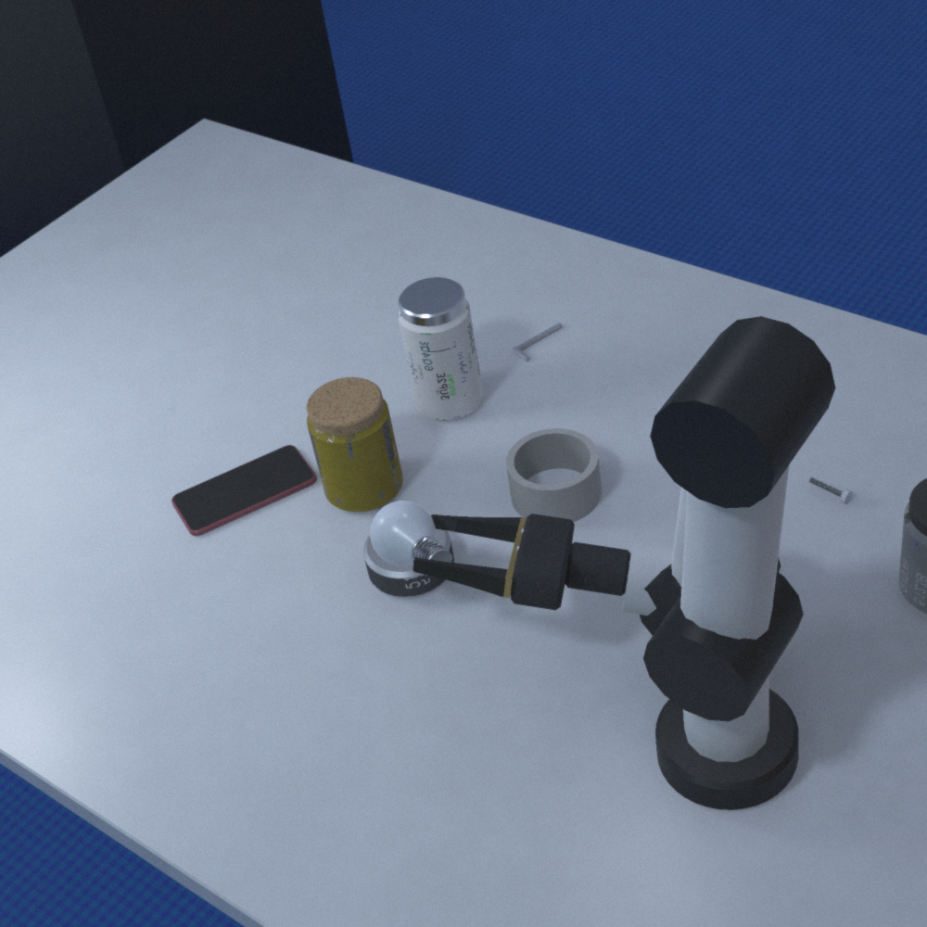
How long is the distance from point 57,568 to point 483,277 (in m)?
0.62

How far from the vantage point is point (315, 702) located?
1.41 meters

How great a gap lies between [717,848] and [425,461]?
0.56 m

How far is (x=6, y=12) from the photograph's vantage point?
7.563 ft

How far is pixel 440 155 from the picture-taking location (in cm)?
367.4

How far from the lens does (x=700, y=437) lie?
101.4 cm

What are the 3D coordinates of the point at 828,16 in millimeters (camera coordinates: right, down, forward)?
(919, -1126, 3931)

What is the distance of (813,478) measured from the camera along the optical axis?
1.53 m

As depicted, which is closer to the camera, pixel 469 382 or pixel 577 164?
pixel 469 382

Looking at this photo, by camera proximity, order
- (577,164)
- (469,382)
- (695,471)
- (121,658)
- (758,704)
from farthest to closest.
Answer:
(577,164)
(469,382)
(121,658)
(758,704)
(695,471)

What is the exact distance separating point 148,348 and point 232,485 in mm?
300

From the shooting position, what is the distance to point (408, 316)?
1598 mm

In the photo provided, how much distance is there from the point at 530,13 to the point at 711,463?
3354 millimetres

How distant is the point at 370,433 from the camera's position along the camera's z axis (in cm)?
152.7

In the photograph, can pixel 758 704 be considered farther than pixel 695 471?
Yes

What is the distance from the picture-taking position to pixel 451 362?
1.63 m

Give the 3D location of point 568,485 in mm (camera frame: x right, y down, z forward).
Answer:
(102, 21, 1512)
